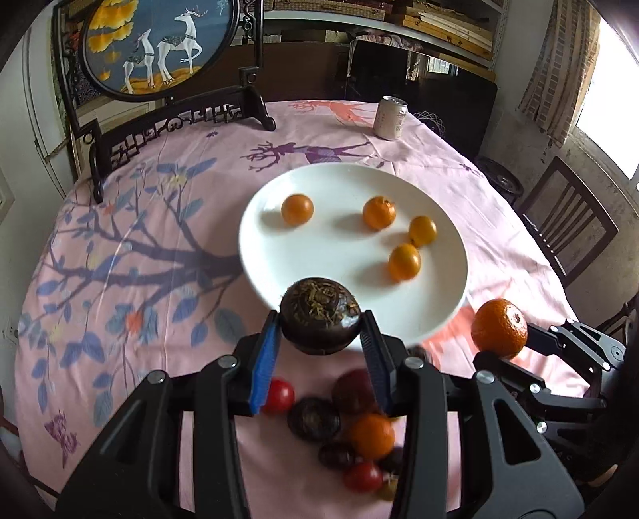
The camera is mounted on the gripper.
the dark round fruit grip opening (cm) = 4
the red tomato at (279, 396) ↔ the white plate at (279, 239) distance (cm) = 17
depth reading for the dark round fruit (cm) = 11
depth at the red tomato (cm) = 16
